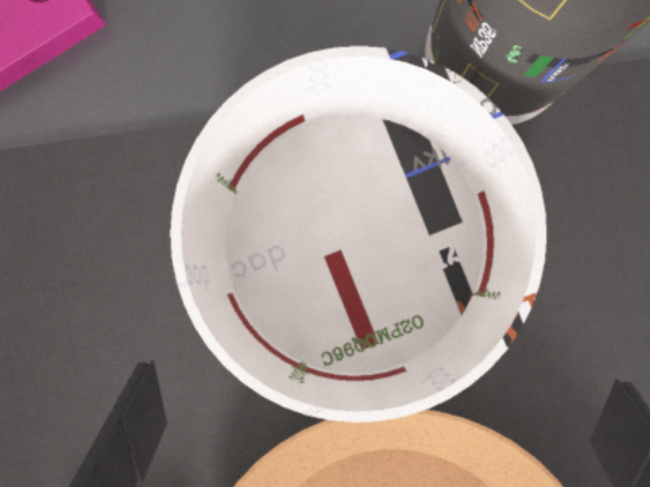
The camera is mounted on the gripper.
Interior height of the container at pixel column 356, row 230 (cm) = 5.7
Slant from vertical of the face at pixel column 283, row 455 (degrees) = 47
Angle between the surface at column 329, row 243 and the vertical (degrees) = 90
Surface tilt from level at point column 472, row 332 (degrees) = 87
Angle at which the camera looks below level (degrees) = 86
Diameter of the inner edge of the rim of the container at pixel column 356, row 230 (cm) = 12.9
